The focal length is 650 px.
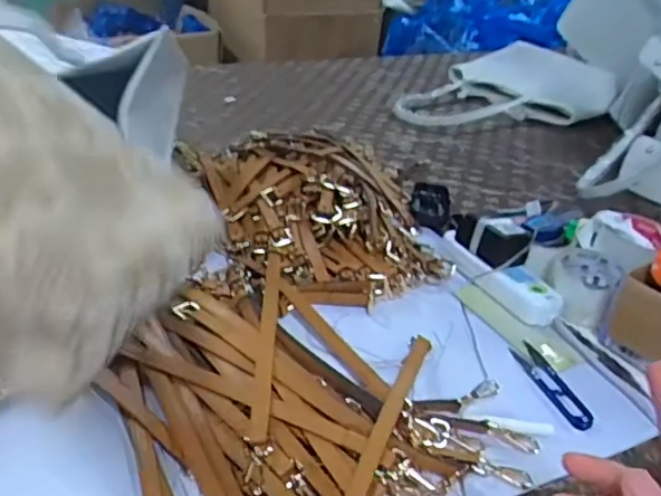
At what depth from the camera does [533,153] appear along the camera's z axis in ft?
4.014

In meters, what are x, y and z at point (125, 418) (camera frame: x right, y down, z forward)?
(-0.171, 0.142, 0.544)

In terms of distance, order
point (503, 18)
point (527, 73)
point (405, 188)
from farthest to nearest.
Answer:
1. point (503, 18)
2. point (527, 73)
3. point (405, 188)

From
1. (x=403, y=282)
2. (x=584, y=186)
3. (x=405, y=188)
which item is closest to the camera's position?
(x=403, y=282)

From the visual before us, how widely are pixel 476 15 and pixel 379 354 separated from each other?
203.4 centimetres

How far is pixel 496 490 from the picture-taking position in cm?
50.9

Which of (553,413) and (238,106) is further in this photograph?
(238,106)

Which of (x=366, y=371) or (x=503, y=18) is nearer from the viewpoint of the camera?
(x=366, y=371)

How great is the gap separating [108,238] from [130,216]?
16 mm

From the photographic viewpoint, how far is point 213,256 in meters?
0.748

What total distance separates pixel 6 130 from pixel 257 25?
8.462 ft

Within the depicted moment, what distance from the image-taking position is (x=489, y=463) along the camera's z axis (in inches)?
20.88

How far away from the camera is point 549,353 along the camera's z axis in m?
0.695

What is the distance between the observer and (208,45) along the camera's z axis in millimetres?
2609

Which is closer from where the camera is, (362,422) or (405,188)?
(362,422)

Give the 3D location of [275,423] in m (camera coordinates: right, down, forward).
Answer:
(-0.044, 0.140, 0.521)

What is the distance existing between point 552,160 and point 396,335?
0.689 metres

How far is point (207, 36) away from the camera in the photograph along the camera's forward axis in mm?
2555

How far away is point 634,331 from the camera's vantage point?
2.141 ft

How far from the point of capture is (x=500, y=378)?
0.629 meters

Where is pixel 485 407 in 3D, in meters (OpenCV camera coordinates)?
(0.143, 0.147, 0.602)

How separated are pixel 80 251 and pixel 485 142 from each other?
3.651 ft

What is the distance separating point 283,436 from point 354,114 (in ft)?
2.777
